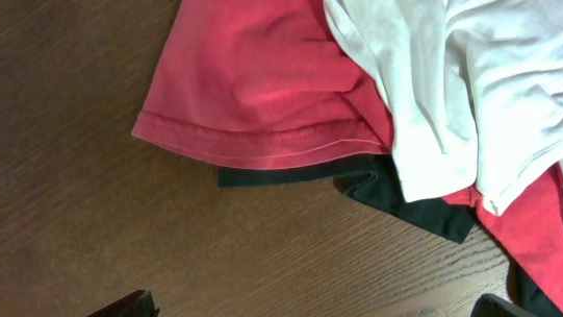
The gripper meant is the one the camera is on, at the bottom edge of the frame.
Can you tell me how I should move the hand, sideways, vertically and forward or back, to get to the red cloth at pixel 264,102? Left: 2.9 centimeters; up: 3.4 centimeters; forward: 12.6 centimeters
Q: how far are the fingertips from the black garment at pixel 365,173? Around 10.9 centimeters
